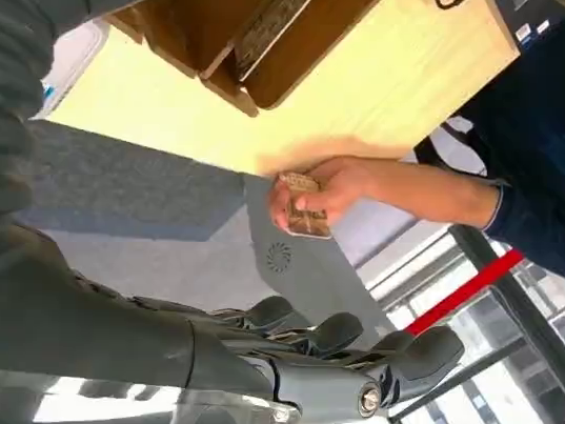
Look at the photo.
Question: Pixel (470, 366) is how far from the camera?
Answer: 3.2m

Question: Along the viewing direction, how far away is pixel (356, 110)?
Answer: 0.5m

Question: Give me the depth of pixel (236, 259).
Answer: 2.6m

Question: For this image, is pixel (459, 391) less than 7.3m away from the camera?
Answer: yes

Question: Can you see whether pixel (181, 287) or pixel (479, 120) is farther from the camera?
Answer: pixel (181, 287)

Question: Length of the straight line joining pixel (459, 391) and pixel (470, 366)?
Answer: 0.2m

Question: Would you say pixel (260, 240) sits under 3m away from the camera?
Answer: yes

